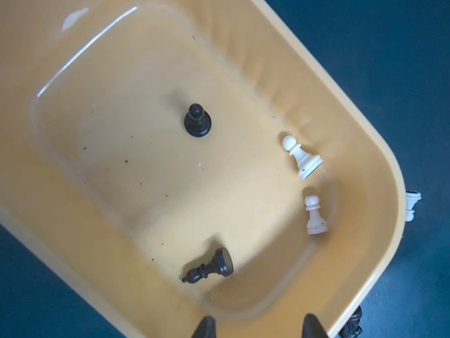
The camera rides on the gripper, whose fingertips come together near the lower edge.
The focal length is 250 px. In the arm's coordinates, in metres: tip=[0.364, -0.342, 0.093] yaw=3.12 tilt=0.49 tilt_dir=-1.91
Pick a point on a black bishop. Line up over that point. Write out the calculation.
Black bishop: pixel (209, 268)
Going straight down, the gripper lands at: (238, 266)
Error right in the image ≈ -0.021 m
Error up in the image ≈ 0.001 m
Image right, in the arm's axes = (cos(yaw), sin(yaw)) = (cos(3.12), sin(3.12)) = (-1.000, 0.022)
Image up, in the arm's axes = (-sin(yaw), cos(yaw)) = (-0.022, -1.000)
Move = error right × image right + error up × image up = -0.021 × (-1.000, 0.022) + 0.001 × (-0.022, -1.000) = (0.021, -0.001) m
New position = tip + move = (0.364, -0.342) + (0.021, -0.001) = (0.385, -0.343) m
Length of the move = √(0.021² + (-0.001)²) = 0.021 m
Already lined up (within 0.02 m)? 0.021 ≥ 0.02, so no
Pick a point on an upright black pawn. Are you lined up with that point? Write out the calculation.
Upright black pawn: pixel (197, 121)
Going straight down, the gripper lands at: (238, 266)
Error right in the image ≈ -0.028 m
Error up in the image ≈ 0.095 m
Image right, in the arm's axes = (cos(yaw), sin(yaw)) = (cos(3.12), sin(3.12)) = (-1.000, 0.022)
Image up, in the arm's axes = (-sin(yaw), cos(yaw)) = (-0.022, -1.000)
Move = error right × image right + error up × image up = -0.028 × (-1.000, 0.022) + 0.095 × (-0.022, -1.000) = (0.026, -0.096) m
New position = tip + move = (0.364, -0.342) + (0.026, -0.096) = (0.390, -0.438) m
Length of the move = √(0.026² + (-0.096)²) = 0.099 m
Lined up (within 0.02 m)? 0.099 ≥ 0.02, so no
